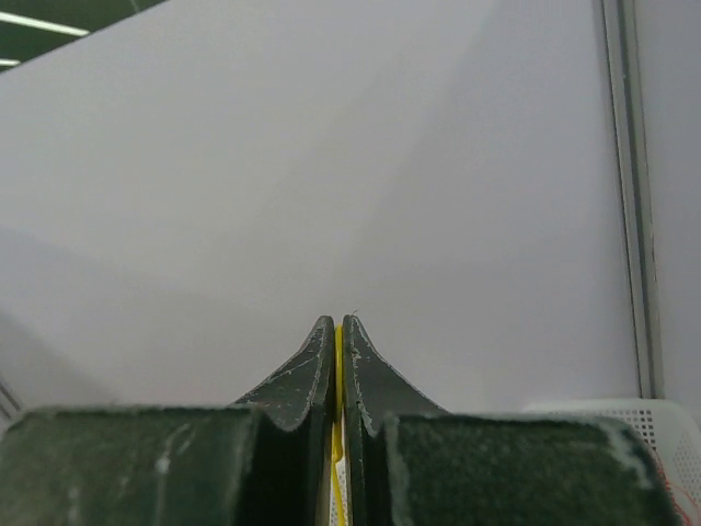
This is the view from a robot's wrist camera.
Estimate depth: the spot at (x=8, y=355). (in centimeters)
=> About 84.8 centimeters.
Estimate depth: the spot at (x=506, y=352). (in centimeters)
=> About 77.9 centimeters.
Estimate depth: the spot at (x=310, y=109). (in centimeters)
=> About 63.1 centimeters.
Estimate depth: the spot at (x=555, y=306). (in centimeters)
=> About 73.5 centimeters.
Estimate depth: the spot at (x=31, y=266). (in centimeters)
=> About 76.4 centimeters.
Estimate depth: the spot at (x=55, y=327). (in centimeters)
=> About 81.4 centimeters.
